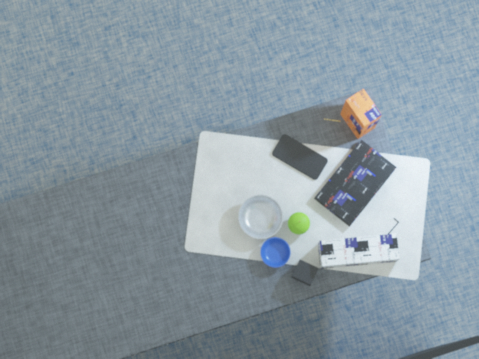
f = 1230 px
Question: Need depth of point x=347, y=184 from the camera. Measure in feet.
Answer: 11.6 feet

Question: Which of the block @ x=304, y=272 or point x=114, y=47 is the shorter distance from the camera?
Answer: the block @ x=304, y=272

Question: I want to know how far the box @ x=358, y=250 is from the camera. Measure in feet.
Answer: 11.3 feet

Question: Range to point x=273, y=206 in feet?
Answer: 11.6 feet

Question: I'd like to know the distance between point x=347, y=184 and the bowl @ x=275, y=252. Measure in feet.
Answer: 0.9 feet

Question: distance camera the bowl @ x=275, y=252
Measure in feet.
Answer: 11.5 feet

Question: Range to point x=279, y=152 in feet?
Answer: 11.7 feet

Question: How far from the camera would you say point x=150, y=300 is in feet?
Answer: 11.5 feet

